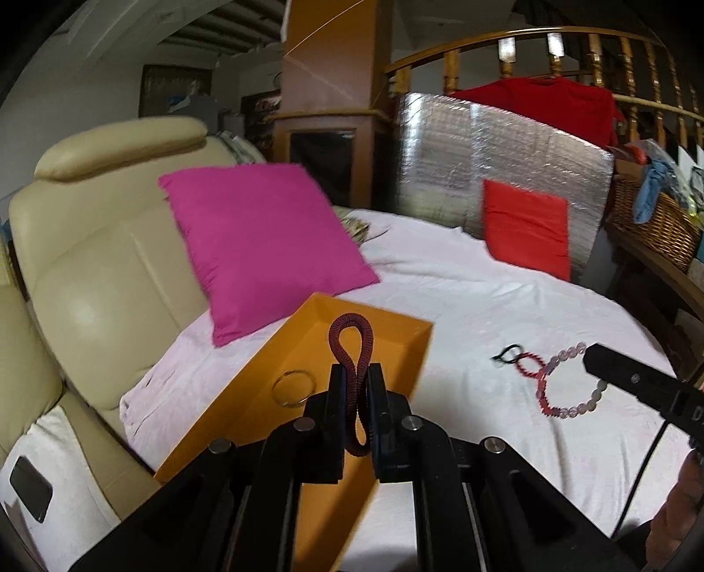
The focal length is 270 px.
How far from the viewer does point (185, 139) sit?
0.517 m

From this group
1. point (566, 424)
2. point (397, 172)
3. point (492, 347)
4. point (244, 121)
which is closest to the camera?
point (566, 424)

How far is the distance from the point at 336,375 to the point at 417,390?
0.277 metres

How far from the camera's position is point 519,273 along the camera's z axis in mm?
704

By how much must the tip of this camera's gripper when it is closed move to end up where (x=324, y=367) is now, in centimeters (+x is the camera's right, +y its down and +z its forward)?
(-3.9, 5.8, 25.0)

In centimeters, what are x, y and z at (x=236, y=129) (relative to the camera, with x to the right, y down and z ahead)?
(-205.3, -308.1, 376.9)

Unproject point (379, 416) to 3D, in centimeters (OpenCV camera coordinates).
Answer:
(0.9, 3.6, 8.1)

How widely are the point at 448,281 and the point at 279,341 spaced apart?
0.460m

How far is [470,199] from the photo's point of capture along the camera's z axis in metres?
1.015

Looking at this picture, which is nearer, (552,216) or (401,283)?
(401,283)

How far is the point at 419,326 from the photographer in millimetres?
385

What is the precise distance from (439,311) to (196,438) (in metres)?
0.472

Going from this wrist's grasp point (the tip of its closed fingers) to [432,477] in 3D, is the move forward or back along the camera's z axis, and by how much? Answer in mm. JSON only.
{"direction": "back", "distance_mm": 76}

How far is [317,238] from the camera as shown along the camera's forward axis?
1.739 feet

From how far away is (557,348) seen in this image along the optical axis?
0.424m

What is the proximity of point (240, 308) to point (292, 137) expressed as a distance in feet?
2.709

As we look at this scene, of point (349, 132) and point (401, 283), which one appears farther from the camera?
point (349, 132)

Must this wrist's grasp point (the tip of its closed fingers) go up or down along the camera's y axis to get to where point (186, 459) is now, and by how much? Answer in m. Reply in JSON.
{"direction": "down", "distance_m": 0.135}

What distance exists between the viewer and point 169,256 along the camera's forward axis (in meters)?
0.408

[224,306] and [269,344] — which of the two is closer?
[269,344]

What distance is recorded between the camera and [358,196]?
38.23 inches

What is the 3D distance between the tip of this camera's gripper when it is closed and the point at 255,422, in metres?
0.238

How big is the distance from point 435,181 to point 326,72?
64.1 centimetres

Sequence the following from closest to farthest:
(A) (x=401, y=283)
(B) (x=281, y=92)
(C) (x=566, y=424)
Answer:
1. (C) (x=566, y=424)
2. (A) (x=401, y=283)
3. (B) (x=281, y=92)

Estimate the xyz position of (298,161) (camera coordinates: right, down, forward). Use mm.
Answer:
(-210, -562, 960)

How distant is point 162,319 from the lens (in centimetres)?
38.1

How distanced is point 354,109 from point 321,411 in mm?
992
